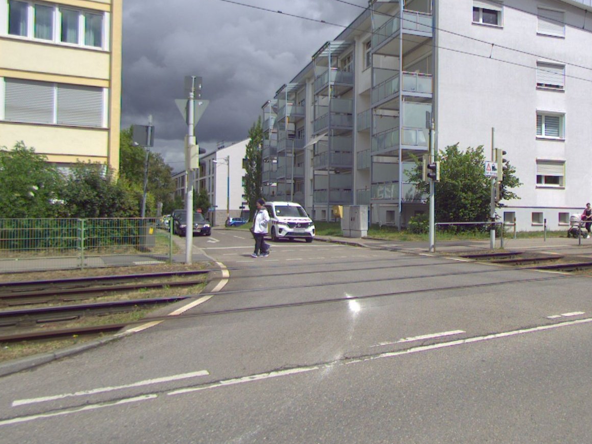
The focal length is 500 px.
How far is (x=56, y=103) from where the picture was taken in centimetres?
1766

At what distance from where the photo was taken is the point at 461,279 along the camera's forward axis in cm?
908

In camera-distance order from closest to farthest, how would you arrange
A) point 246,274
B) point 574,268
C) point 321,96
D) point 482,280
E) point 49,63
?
point 482,280 → point 246,274 → point 574,268 → point 49,63 → point 321,96

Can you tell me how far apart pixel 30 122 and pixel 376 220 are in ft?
62.7

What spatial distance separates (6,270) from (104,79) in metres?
9.30

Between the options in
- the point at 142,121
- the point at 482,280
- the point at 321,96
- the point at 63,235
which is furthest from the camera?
the point at 321,96

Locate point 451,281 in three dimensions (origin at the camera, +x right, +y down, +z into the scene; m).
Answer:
(2.78, 1.02, 8.82)

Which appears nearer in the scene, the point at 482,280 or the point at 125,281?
the point at 482,280

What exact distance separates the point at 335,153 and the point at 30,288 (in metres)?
28.1

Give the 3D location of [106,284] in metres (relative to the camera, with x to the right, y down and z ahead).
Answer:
(-3.22, 1.02, 8.93)

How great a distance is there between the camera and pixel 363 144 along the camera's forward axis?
35.9 m

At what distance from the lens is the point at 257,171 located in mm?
62083

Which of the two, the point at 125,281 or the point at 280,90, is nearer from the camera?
the point at 125,281

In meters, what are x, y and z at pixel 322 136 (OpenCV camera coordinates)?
(2.40, -7.15, 43.10)

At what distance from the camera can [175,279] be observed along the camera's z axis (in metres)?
9.48

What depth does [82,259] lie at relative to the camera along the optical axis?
37.7 ft

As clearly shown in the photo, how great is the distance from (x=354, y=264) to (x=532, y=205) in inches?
756

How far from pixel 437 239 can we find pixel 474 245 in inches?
91.9

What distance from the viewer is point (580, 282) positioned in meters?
8.59

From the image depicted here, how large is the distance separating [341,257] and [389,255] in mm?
1387

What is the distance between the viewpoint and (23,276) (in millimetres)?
10492

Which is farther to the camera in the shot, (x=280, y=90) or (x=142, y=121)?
(x=280, y=90)

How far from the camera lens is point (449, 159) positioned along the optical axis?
21798mm
